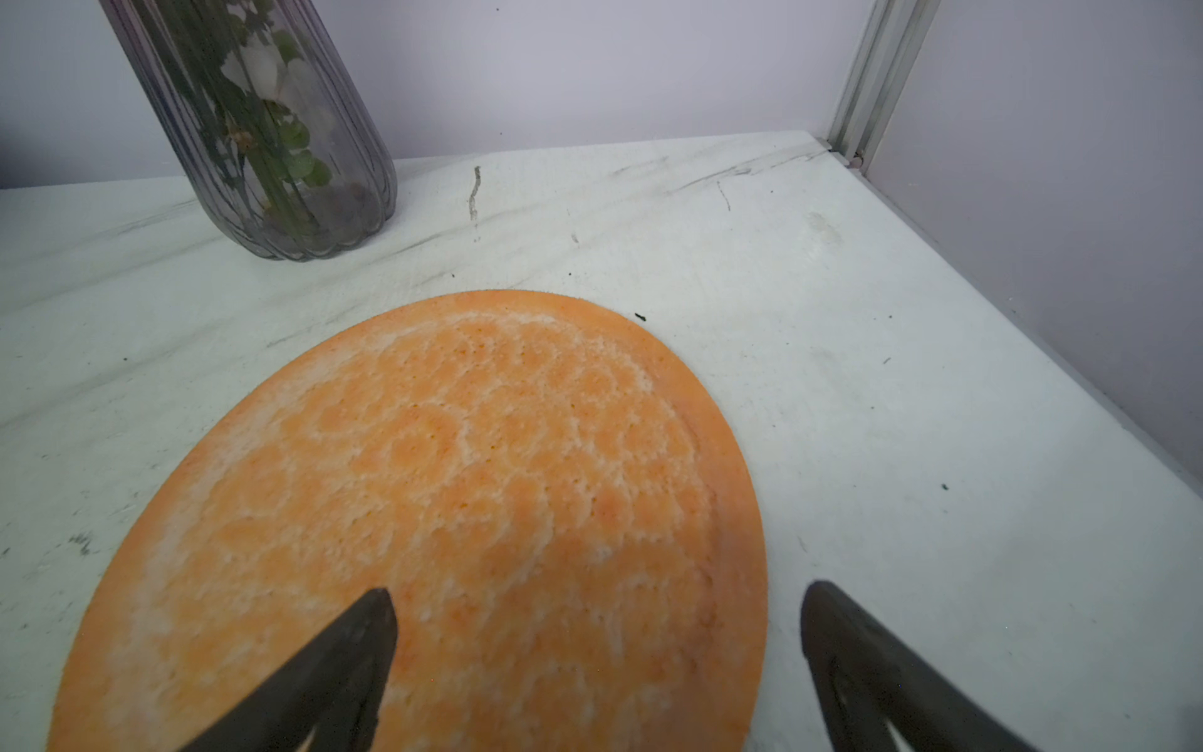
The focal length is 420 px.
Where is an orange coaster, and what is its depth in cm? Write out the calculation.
Location: (455, 487)
Opposite edges: (137, 521), (759, 521)
Size in the image = 759 - 137 = 622 px
Physical size ~ 21.8 cm
Distance = focal length * physical size / size in the image = 420 * 21.8 / 622 = 14.7 cm
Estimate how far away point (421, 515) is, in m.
0.149
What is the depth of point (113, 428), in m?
0.178
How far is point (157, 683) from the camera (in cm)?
11.7
